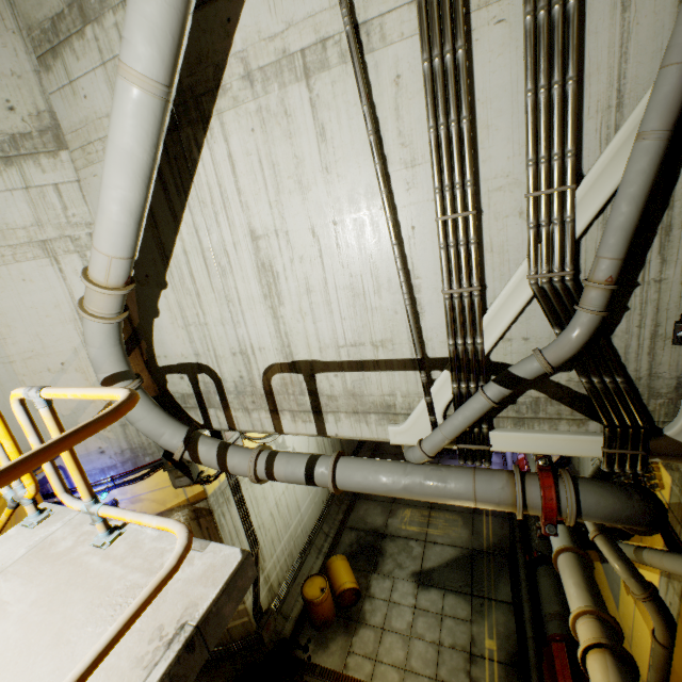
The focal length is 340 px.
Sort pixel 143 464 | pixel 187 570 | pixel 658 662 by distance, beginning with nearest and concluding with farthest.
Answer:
pixel 187 570 < pixel 658 662 < pixel 143 464

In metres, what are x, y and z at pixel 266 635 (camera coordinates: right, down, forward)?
(-1.96, 7.79, 9.02)

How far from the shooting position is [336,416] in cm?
548

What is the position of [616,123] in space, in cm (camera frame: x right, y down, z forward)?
(257, -203, 318)

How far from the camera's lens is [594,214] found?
3.38 m

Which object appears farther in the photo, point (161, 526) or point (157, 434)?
point (157, 434)

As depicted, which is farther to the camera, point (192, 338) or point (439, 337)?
point (192, 338)

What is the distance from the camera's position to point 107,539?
2.67m

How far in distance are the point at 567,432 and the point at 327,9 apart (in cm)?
560

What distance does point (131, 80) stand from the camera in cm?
339

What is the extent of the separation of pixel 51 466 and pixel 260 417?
354 centimetres

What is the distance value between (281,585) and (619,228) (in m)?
11.6

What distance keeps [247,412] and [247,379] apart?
69cm

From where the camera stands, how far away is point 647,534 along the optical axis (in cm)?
443

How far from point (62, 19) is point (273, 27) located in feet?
11.3

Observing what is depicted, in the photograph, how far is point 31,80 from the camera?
207 inches

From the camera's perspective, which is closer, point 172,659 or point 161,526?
point 172,659

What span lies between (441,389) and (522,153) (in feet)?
9.30

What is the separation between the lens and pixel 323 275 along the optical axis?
474 centimetres

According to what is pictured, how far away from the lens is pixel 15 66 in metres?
5.18

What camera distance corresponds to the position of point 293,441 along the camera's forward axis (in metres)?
11.1

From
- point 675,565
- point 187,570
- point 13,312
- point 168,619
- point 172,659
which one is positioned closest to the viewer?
point 172,659

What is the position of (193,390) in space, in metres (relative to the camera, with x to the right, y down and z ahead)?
(-2.80, 0.94, 6.48)
